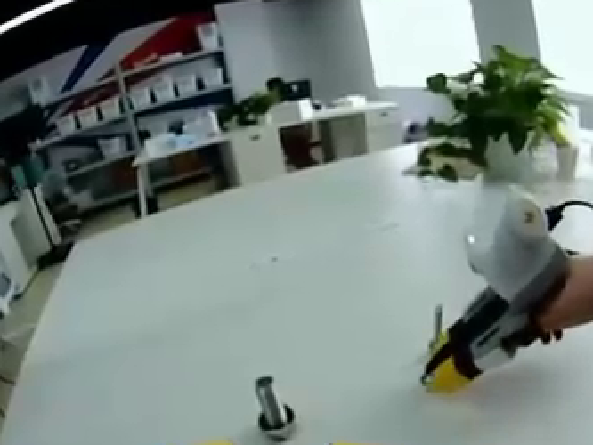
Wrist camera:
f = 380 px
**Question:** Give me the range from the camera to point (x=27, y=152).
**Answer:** 325.9 centimeters

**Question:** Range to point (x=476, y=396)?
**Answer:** 31.3 centimeters

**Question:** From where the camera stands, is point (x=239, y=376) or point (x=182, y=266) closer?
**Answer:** point (x=239, y=376)

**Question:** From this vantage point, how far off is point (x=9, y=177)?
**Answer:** 335.5 centimeters

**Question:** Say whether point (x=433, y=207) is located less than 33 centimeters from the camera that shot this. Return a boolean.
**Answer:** false

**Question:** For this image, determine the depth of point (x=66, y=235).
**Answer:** 402.5 centimeters

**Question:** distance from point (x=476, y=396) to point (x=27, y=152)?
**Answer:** 433.9 centimeters

